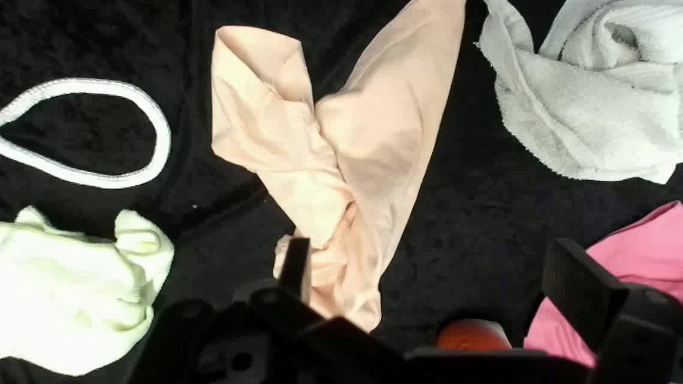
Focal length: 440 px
Which is closer: the radish at 472,336, pixel 519,112?
pixel 519,112
Ranking pixel 92,378 and pixel 148,91 by distance from the camera, which comes out farther?
pixel 92,378
What's the camera depth reading for pixel 640,265 in cm?
around 44cm
Of pixel 391,83 and pixel 225,196, which sits deeper in the scene?
pixel 225,196
I'd like the distance from the camera to pixel 425,113. Give it in cm.
around 39cm
How much distance lies between the radish at 472,336 and pixel 391,83, point to point in cm?
around 27cm
